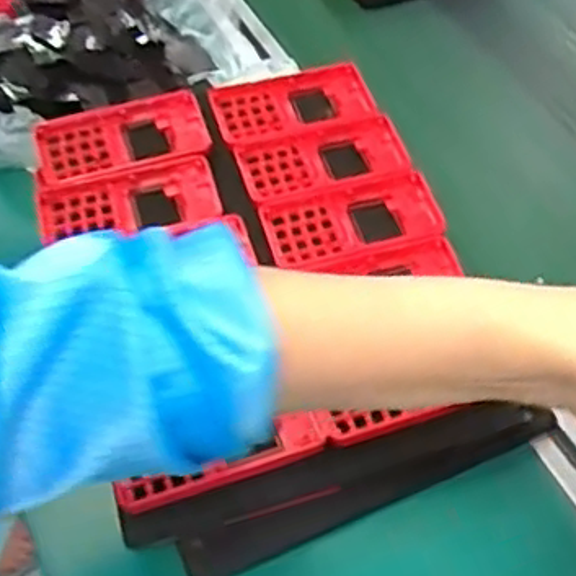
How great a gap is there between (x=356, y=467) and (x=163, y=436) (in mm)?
201

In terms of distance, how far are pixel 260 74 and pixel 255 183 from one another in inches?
5.61

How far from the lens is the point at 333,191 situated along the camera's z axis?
64.6 centimetres

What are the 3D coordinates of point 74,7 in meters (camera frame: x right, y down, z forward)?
(-0.170, -0.224, 0.736)

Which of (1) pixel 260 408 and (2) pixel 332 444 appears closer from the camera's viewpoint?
(1) pixel 260 408

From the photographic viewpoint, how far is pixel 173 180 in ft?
2.208

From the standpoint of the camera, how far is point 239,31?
0.840 m

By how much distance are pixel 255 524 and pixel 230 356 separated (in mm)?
232

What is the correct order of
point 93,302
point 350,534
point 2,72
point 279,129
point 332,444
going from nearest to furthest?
point 93,302 < point 332,444 < point 350,534 < point 279,129 < point 2,72

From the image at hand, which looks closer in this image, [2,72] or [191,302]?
[191,302]

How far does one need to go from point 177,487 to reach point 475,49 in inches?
21.27

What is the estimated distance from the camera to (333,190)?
646 millimetres

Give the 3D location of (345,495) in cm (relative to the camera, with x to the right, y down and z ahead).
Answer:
(3.4, 12.3, 54.8)

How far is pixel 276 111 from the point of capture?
2.324 feet

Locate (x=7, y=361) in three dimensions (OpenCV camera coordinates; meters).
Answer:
(-0.101, 0.026, 0.340)

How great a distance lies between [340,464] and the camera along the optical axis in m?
0.541

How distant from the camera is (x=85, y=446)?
1.192 feet

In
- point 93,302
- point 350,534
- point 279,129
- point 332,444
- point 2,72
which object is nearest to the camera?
point 93,302

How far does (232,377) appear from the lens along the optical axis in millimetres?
342

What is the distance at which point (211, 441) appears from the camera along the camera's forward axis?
0.378 m

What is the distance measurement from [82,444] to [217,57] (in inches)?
21.47

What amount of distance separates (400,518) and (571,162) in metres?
0.464

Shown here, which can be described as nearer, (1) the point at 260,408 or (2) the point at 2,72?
(1) the point at 260,408
